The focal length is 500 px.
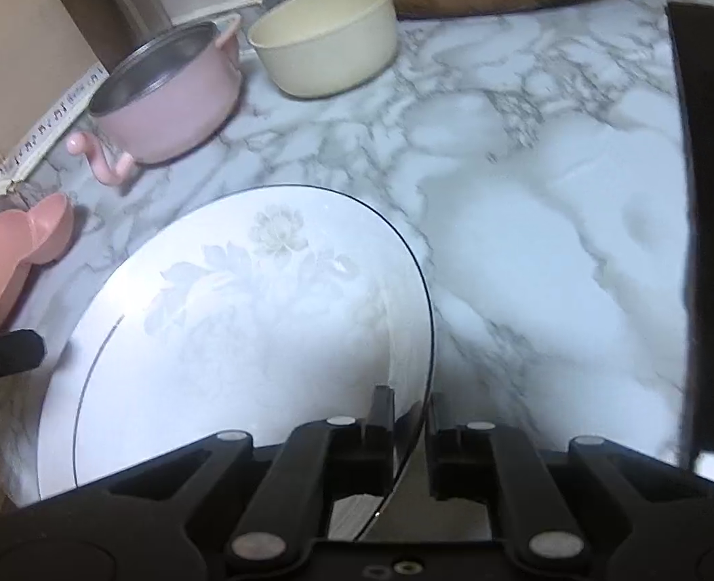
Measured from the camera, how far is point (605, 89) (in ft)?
0.891

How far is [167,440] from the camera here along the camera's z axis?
193 millimetres

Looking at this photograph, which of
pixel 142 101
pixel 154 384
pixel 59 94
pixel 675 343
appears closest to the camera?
pixel 675 343

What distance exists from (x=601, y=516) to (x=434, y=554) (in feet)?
0.095

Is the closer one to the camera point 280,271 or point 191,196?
point 280,271

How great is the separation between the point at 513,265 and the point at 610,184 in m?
0.071

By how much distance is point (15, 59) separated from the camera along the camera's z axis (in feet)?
1.138

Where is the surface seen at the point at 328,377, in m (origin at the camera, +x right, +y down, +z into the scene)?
(-0.011, 0.032, 0.186)

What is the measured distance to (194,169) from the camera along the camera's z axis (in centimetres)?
36.3

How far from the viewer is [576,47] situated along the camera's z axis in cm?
30.7

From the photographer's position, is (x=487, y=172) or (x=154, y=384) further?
(x=487, y=172)

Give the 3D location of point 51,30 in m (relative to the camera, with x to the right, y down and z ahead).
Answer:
(-0.299, -0.242, 0.371)

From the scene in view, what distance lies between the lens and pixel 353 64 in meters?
0.331

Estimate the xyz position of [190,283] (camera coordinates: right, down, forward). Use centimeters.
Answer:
(-7.6, -0.3, 22.1)

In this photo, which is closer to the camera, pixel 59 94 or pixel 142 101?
pixel 142 101

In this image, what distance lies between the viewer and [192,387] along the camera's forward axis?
0.207 meters

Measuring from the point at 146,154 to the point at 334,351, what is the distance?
26.5 centimetres

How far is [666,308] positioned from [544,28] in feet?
0.856

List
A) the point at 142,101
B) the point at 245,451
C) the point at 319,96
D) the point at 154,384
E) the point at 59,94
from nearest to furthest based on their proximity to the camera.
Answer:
the point at 245,451 < the point at 154,384 < the point at 142,101 < the point at 319,96 < the point at 59,94

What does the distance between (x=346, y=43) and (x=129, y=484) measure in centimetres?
31.3

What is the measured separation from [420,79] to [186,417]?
10.60 inches

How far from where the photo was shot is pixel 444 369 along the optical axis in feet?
0.665

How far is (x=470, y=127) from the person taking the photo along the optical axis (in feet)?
0.942
